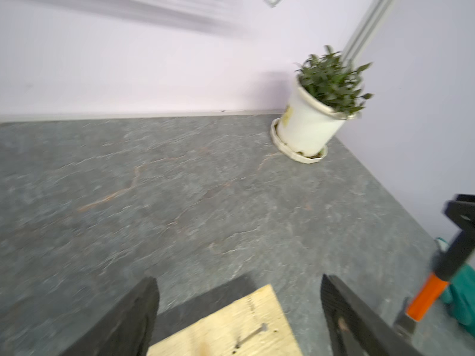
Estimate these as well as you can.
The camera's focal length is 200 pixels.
Left or right of the claw is the thin bent steel nail @ (252, 334)? Tell me briefly. -> Right, as far as I can tell.
How far forward of the tool tip is the thin bent steel nail @ (252, 334), along the tool axis? Report lengths in mm. Tell me briefly. -> 62 mm along the approach axis.
